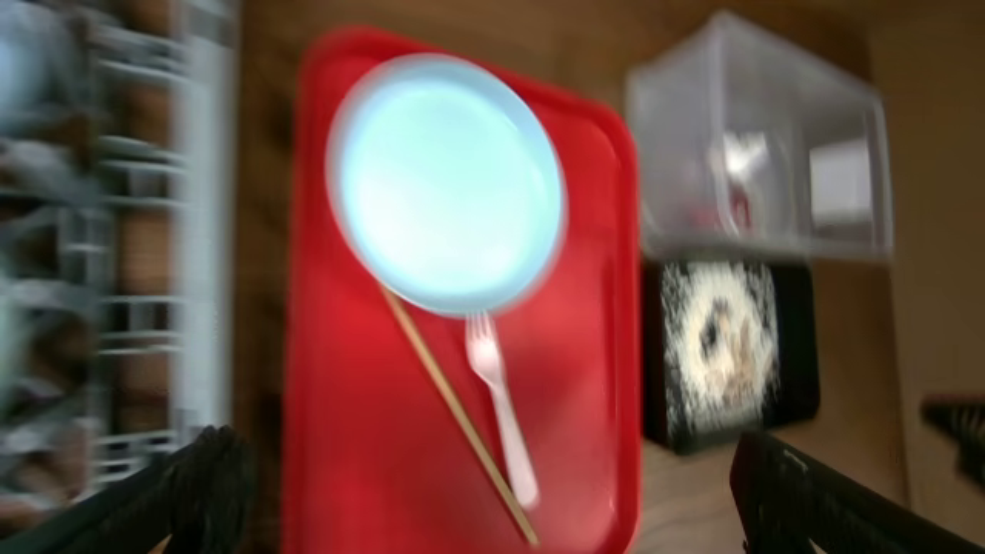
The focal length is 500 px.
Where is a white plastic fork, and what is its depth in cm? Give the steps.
Pixel: (484, 353)
Opposite edges: (473, 316), (526, 507)
Apparent span = sqrt((526 - 473)^2 + (507 - 316)^2) = 198 px
Actual span: about 15.5 cm
Distance = focal length * actual span / apparent span = 500 * 15.5 / 198 = 39.1 cm
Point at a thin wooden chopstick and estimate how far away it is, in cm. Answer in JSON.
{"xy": [442, 385], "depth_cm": 36.1}
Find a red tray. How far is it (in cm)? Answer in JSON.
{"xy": [388, 485], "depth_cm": 33.7}
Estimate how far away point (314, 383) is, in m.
0.316
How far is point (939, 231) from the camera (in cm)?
73.9
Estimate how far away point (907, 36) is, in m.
0.765
